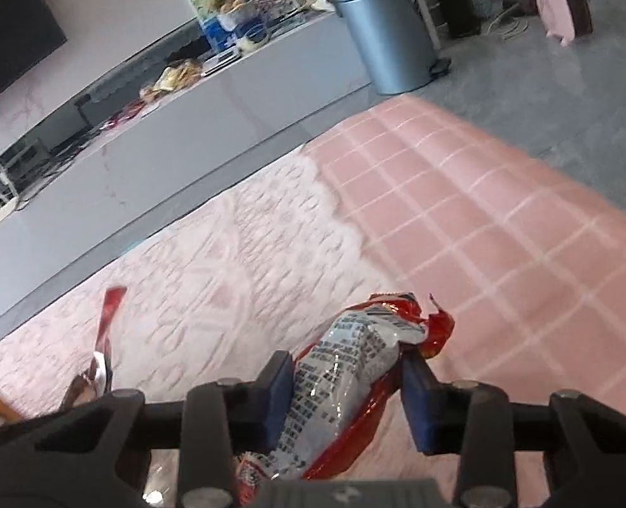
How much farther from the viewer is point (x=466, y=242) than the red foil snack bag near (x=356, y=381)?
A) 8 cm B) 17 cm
B
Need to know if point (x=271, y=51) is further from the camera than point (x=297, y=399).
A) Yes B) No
A
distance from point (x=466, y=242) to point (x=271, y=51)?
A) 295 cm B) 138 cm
B
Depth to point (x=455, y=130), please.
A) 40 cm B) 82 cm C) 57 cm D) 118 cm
A
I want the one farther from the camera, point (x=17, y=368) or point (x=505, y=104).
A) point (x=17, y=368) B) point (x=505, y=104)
B
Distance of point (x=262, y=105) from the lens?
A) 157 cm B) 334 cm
A
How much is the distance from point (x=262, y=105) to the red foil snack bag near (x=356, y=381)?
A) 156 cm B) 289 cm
A
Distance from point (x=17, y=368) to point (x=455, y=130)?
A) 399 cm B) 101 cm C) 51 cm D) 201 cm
C
